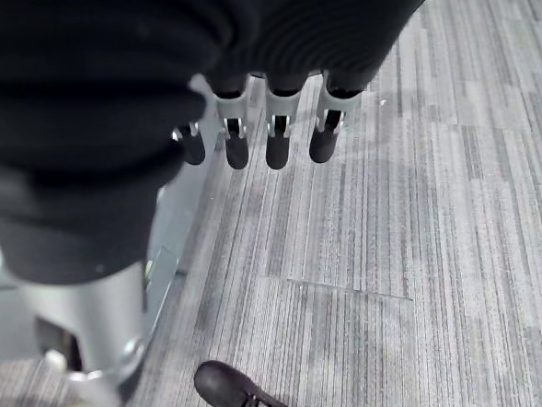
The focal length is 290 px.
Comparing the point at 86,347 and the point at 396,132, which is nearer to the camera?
the point at 86,347

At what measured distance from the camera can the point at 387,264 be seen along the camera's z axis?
1.826ft

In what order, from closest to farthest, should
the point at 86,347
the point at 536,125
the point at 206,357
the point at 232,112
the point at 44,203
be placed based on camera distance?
the point at 44,203, the point at 86,347, the point at 232,112, the point at 206,357, the point at 536,125

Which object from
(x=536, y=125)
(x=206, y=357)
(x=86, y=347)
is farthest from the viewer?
(x=536, y=125)

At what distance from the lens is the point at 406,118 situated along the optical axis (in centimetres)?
73.6

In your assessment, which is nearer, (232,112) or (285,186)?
(232,112)

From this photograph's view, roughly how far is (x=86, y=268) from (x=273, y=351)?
500 millimetres

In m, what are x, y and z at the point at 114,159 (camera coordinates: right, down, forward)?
(-0.034, -0.009, 0.064)

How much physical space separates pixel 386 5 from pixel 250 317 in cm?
53.3

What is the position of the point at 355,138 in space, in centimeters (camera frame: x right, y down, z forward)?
(20.8, -15.8, 71.6)

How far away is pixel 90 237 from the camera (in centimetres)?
6.7

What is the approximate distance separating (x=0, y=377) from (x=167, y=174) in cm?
71.9

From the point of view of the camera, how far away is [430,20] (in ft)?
3.02

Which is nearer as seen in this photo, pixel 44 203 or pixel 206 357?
pixel 44 203

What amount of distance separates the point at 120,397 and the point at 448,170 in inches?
28.77

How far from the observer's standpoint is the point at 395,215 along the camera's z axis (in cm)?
60.6

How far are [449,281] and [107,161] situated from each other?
62.0 cm

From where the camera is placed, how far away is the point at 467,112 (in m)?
0.73

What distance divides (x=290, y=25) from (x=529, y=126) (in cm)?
89.6

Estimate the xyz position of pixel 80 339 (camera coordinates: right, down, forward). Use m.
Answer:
(-0.054, 0.038, 0.079)

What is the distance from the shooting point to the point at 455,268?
1.788 ft

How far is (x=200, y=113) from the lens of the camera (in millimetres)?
76

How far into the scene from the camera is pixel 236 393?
460 millimetres
